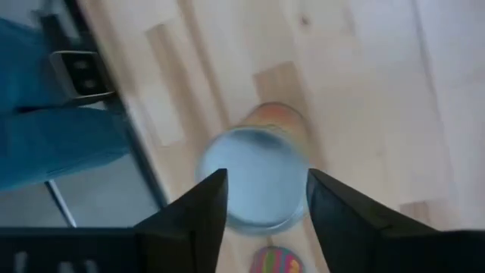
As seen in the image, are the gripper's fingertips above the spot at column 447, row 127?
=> No.
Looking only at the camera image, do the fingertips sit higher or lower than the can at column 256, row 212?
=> Higher.
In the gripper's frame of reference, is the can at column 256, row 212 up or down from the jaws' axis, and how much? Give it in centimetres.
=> Down 3.2 cm.
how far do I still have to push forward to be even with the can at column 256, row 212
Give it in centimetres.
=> 2.0 cm.
